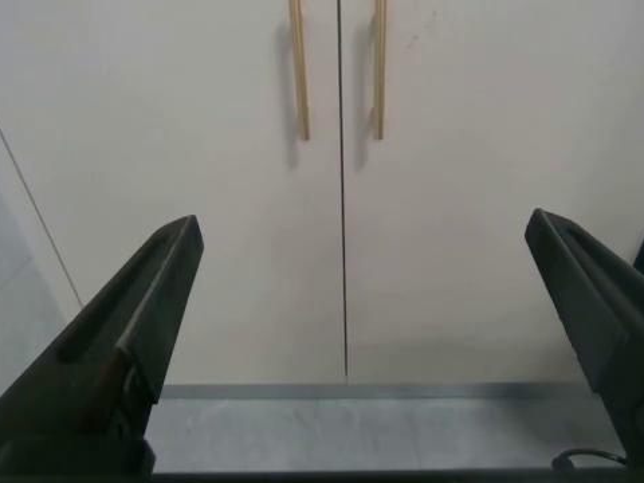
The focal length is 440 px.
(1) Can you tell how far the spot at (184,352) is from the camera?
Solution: about 26.8 in
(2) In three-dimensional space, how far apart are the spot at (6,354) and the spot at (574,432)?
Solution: about 34.2 in
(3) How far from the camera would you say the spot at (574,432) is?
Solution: about 29.0 in
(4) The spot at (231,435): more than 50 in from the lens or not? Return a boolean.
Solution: false
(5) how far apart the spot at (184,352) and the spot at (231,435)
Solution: about 7.7 in
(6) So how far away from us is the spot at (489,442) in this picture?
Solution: about 28.9 in
